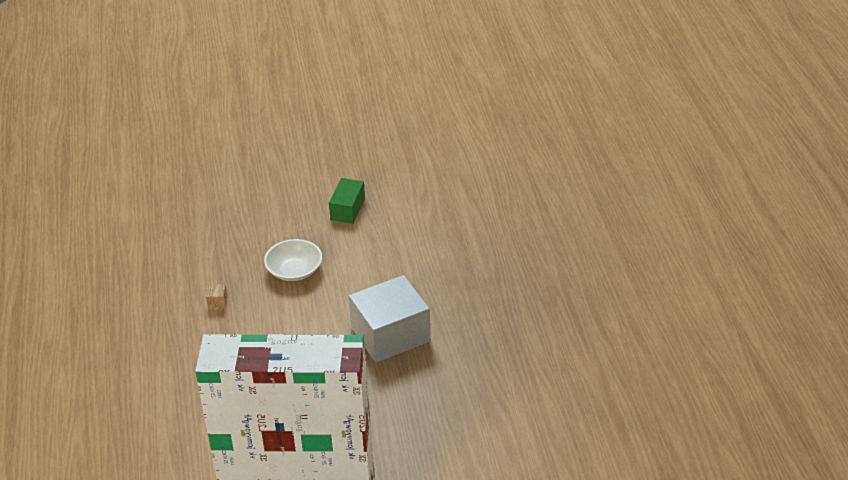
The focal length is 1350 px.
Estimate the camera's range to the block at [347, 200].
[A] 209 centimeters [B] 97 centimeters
[A]
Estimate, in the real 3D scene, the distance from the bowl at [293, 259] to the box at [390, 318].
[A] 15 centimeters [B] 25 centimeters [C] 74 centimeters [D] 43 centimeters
[B]
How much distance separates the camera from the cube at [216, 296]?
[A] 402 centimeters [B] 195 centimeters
[B]
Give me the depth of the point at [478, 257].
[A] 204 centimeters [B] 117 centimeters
[A]
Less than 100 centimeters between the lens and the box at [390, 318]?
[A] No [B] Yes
[A]
